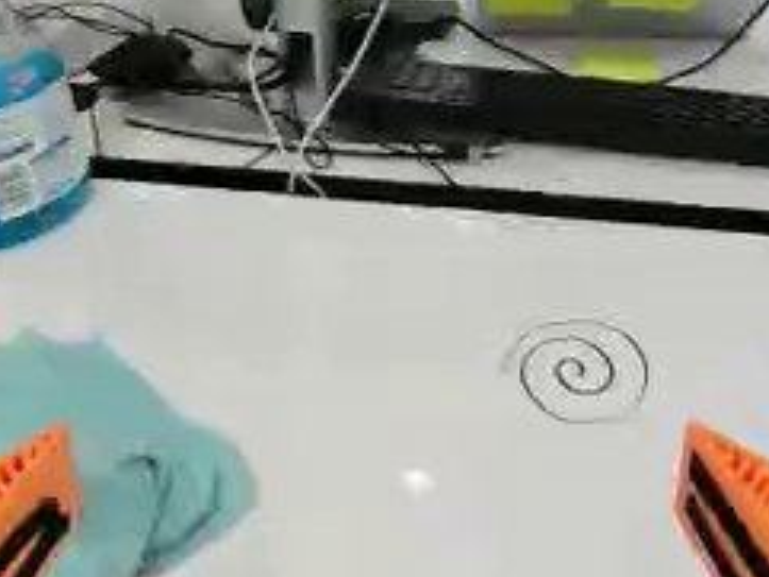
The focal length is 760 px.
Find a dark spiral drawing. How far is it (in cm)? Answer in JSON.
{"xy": [579, 368], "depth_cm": 42.7}
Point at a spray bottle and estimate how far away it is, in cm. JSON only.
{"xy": [11, 109], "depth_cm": 48.4}
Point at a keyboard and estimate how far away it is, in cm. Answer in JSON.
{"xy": [678, 116], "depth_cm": 62.6}
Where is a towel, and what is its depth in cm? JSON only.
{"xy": [119, 473], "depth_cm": 30.2}
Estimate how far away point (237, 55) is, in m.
0.77
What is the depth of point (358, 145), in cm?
62.7
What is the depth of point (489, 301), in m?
0.48
